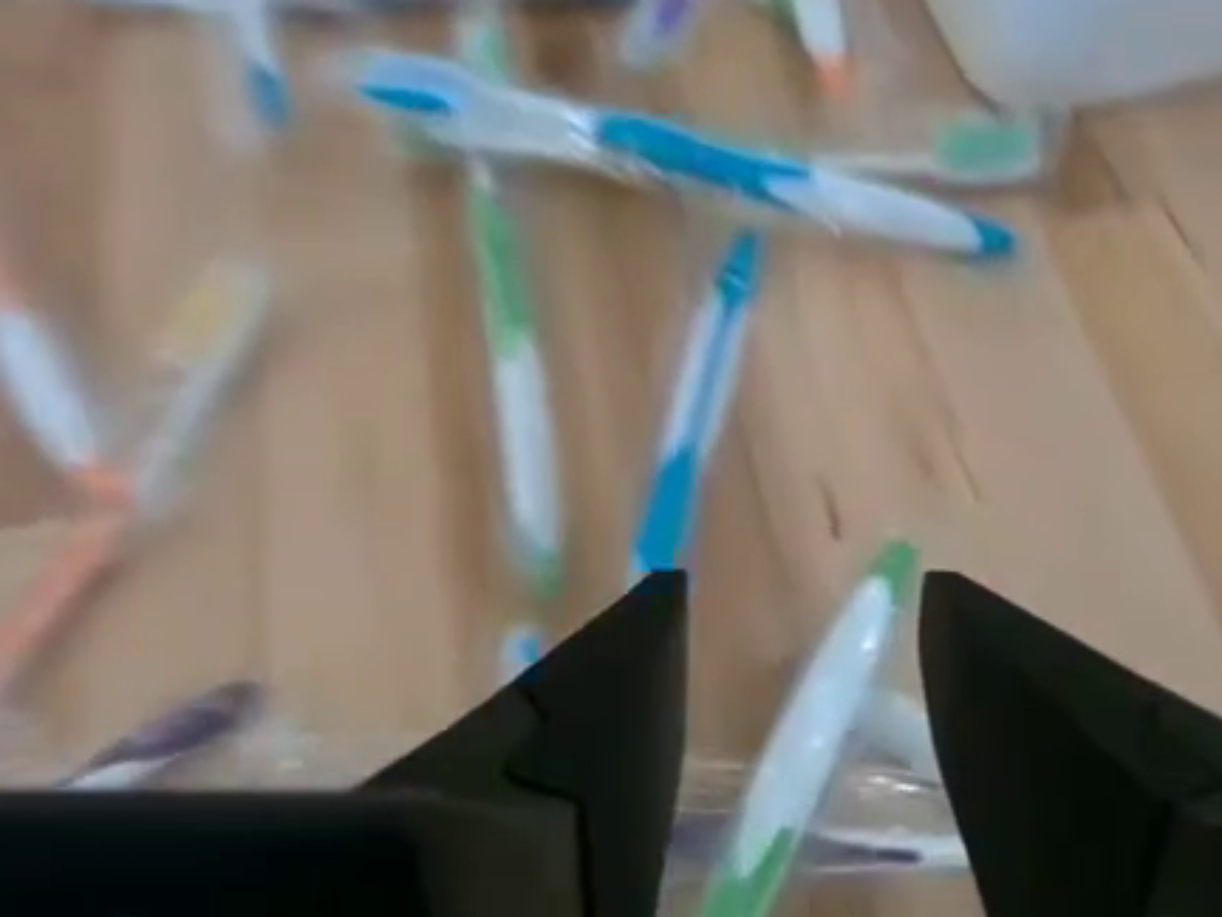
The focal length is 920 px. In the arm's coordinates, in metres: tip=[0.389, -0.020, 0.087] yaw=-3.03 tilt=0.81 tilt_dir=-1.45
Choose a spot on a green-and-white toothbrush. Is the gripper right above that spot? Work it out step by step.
Green-and-white toothbrush: pixel (824, 708)
Going straight down, the gripper lands at: (774, 733)
Offset right in the image ~ 0.010 m
Offset up in the image ~ 0.004 m
Image right, in the arm's axes = (cos(yaw), sin(yaw)) = (cos(-3.03), sin(-3.03)) = (-0.994, -0.111)
Image up, in the arm's axes = (-sin(yaw), cos(yaw)) = (0.111, -0.994)
Move = offset right * image right + offset up * image up = 0.010 * (-0.994, -0.111) + 0.004 * (0.111, -0.994) = (-0.009, -0.005) m
Goal = tip + move = (0.389, -0.020) + (-0.009, -0.005) = (0.380, -0.025) m
Length of the move = sqrt((-0.009)**2 + (-0.005)**2) = 0.010 m
Lined up (within 0.02 m)? 0.010 < 0.02, so yes
